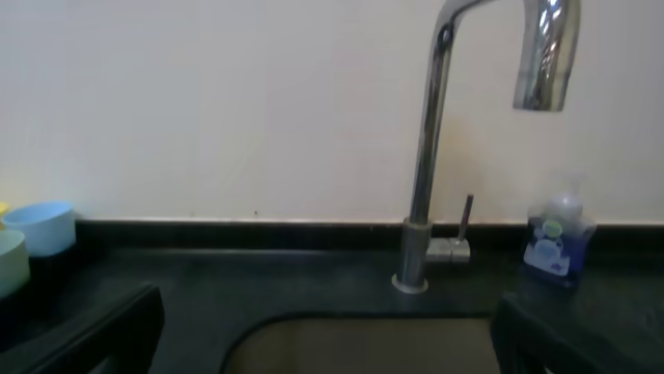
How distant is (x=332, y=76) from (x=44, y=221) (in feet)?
1.385

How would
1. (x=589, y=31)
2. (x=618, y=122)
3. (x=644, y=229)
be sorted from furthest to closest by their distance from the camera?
1. (x=644, y=229)
2. (x=618, y=122)
3. (x=589, y=31)

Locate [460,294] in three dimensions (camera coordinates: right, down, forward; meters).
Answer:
(0.169, 0.135, 0.441)

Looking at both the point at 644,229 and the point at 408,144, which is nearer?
the point at 408,144

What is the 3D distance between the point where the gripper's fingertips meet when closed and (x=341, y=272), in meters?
0.391

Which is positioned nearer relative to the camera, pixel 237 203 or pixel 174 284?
pixel 174 284

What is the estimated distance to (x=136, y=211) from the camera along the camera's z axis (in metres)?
0.518

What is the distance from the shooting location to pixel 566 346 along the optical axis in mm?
70

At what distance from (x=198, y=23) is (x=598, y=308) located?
62.1 centimetres

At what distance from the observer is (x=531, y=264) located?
1.587 ft

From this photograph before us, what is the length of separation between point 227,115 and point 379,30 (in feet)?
0.761

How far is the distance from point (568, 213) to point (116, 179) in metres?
0.632

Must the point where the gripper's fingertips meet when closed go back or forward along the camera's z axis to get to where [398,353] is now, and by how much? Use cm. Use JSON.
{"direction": "forward", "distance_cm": 26.4}

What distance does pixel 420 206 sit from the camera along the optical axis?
16.48 inches

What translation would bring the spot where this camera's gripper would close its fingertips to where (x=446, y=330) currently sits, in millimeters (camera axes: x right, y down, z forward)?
(135, 133, 294)

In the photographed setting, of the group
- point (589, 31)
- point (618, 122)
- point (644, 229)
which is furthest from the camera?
point (644, 229)

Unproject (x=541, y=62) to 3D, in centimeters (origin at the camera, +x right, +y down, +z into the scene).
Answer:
(11.3, -6.8, 18.1)

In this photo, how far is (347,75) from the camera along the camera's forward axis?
1.491 feet

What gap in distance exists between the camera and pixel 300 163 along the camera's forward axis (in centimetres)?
49.4

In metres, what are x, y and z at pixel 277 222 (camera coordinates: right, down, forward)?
(-0.081, 0.050, 0.521)

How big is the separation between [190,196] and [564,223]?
52.5 centimetres

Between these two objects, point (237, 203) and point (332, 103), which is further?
point (237, 203)

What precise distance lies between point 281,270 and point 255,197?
0.115 metres

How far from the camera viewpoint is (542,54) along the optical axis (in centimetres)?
17.9

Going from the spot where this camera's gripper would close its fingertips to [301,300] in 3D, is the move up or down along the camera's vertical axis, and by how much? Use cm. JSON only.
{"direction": "down", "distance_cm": 10.7}

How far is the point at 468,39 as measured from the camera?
44.6 cm

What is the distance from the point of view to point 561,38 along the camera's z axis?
0.175 metres
